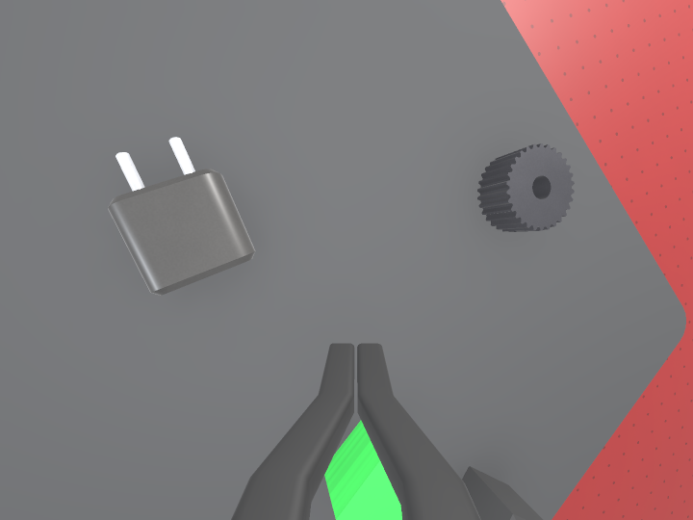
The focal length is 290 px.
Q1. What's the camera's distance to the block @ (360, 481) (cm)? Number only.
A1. 12.4

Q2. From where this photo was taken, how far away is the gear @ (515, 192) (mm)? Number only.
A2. 144

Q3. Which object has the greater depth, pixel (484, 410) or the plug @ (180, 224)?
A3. pixel (484, 410)

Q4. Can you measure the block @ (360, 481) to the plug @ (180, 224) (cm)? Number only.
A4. 12.7

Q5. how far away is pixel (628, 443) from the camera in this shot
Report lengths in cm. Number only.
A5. 20.7

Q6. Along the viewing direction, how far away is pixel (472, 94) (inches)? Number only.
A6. 6.2

